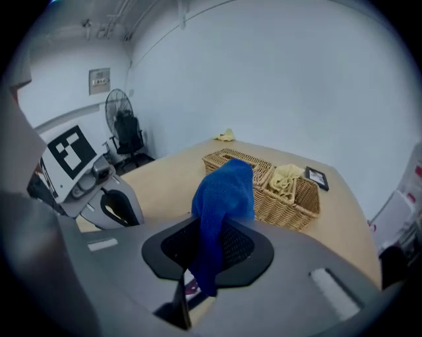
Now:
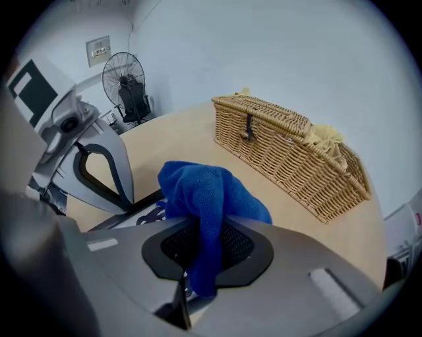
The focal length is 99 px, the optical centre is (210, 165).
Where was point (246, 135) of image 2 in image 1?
hidden
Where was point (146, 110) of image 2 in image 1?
[140, 143]
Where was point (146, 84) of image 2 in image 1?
[140, 119]
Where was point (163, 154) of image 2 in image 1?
[164, 197]
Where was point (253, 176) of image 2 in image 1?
hidden
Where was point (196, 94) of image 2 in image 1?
[187, 134]
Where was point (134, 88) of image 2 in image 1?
[129, 123]
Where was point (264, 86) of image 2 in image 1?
[244, 127]
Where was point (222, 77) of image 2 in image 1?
[209, 120]
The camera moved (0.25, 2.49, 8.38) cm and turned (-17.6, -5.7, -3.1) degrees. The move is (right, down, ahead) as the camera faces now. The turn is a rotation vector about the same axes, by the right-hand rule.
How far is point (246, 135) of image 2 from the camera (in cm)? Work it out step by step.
Match in image 1: hidden, so can't triangulate
Estimated depth ~ 14.9 cm
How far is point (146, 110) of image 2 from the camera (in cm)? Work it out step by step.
Match in image 1: (140, 143)
Lens distortion: too large to triangulate
Estimated depth ~ 161.1 cm
